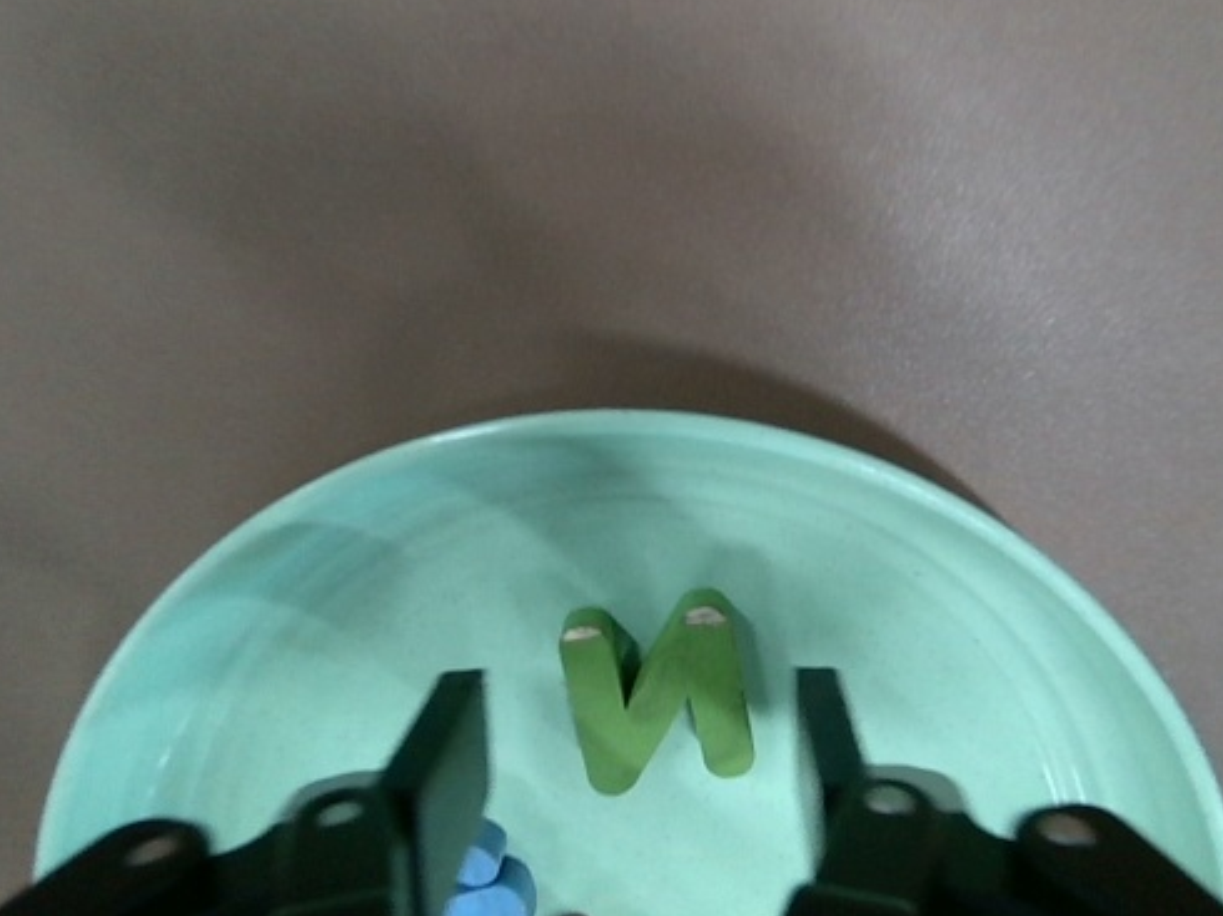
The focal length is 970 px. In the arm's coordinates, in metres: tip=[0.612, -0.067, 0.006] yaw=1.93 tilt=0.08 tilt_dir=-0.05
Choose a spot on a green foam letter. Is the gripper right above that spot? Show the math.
Green foam letter: pixel (627, 702)
Where the gripper would land: (638, 714)
Error right in the image: about -0.002 m
Error up in the image: about 0.002 m
Image right, in the arm's axes = (cos(yaw), sin(yaw)) = (cos(1.93), sin(1.93)) = (-0.352, 0.936)
Image up, in the arm's axes = (-sin(yaw), cos(yaw)) = (-0.936, -0.352)
Move = error right * image right + error up * image up = -0.002 * (-0.352, 0.936) + 0.002 * (-0.936, -0.352) = (-0.001, -0.003) m
Target = tip + move = (0.612, -0.067) + (-0.001, -0.003) = (0.611, -0.070) m
Distance to move = sqrt((-0.001)^2 + (-0.003)^2) = 0.003 m
Lined up (within 0.02 m)? 0.003 < 0.02, so yes
